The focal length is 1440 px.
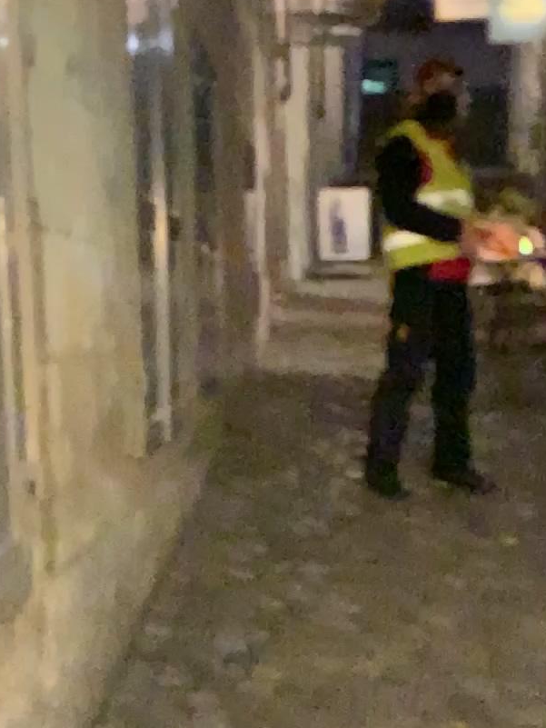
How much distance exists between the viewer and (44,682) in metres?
2.92

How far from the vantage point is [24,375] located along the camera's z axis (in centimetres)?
296

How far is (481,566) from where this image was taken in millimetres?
4651

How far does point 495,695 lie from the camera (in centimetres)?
351
